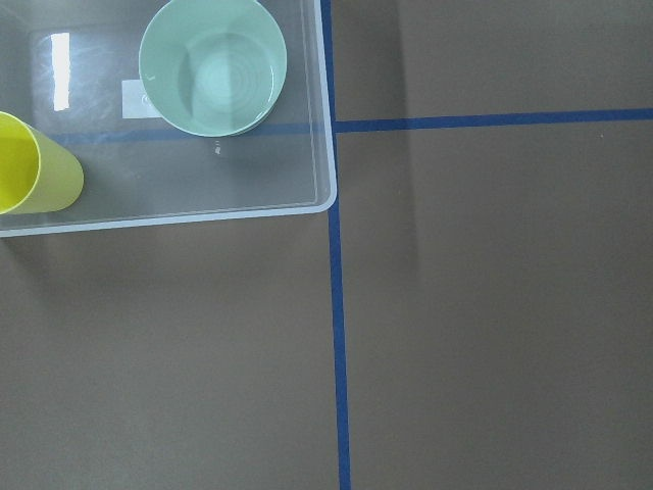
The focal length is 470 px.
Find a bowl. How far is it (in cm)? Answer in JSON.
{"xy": [211, 55], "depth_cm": 42.7}
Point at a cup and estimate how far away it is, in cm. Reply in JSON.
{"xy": [42, 176], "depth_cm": 35.1}
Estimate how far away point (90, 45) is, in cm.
42.9
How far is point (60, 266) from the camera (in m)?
0.427
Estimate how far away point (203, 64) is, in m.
0.427
